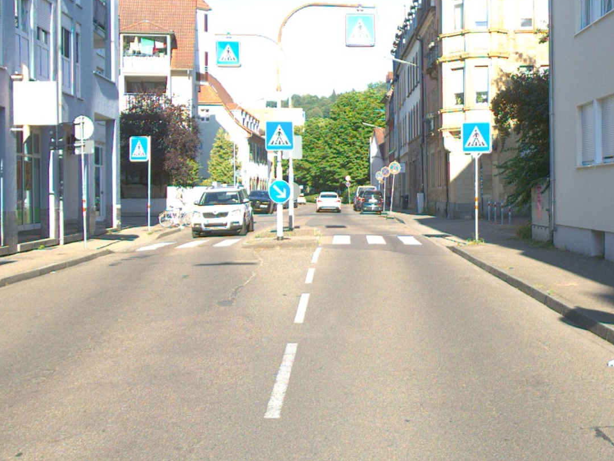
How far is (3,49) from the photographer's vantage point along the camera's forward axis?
2263 cm

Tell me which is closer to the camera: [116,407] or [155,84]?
[116,407]

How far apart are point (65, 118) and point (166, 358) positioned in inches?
817

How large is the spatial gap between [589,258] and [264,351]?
1135 cm

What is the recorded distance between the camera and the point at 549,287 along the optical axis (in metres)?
13.1

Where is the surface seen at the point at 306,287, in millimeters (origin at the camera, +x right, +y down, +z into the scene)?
(3, 854, 14527)

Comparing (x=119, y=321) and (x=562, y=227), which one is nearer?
(x=119, y=321)

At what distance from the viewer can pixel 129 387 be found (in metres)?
7.18

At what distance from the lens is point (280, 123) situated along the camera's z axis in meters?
24.8

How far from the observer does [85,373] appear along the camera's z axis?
7858 millimetres

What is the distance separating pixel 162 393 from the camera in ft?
22.8

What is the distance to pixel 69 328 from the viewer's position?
10971 mm

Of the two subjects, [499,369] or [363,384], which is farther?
[499,369]

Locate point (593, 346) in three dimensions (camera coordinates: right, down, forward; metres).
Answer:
(2.83, 1.10, 8.94)

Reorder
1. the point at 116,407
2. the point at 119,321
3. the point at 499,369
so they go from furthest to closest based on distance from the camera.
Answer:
the point at 119,321, the point at 499,369, the point at 116,407

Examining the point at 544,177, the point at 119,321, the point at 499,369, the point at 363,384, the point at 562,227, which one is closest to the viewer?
the point at 363,384

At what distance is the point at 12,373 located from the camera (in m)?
8.24

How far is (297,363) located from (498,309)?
4.48 m

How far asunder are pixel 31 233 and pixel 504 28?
23.3 metres

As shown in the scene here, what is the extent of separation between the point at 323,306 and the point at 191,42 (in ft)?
186

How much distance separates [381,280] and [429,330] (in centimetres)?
548

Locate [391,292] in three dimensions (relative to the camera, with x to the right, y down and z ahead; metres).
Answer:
(1.26, 0.89, 13.71)

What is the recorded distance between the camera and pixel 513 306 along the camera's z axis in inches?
474
